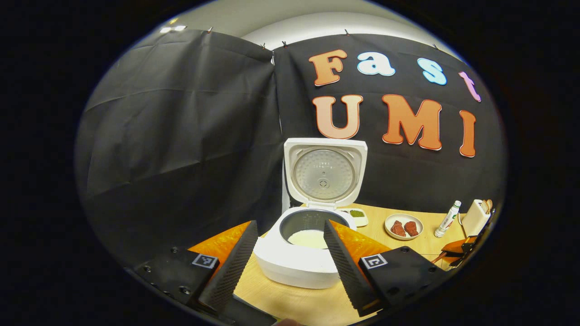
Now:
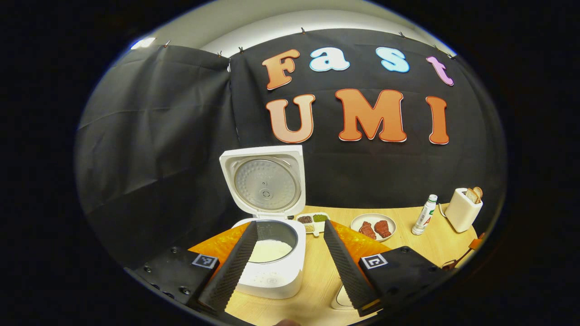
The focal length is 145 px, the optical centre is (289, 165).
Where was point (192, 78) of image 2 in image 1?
[239, 66]
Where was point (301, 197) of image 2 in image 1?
[355, 189]
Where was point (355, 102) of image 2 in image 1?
[400, 108]
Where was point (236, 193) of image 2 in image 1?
[292, 180]
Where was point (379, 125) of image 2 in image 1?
[419, 132]
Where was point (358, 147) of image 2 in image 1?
[398, 150]
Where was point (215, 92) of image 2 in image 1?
[262, 82]
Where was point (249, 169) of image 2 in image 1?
[313, 157]
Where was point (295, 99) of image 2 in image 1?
[343, 98]
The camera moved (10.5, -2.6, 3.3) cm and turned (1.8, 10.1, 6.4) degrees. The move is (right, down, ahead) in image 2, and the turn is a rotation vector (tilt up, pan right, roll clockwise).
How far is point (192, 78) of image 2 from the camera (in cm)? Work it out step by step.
Same point in image 1: (239, 66)
Lens distortion: too large to triangulate
Depth ≈ 63.1 cm
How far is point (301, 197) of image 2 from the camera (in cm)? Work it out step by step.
Same point in image 1: (355, 189)
Lens distortion: too large to triangulate
Depth ≈ 39.1 cm
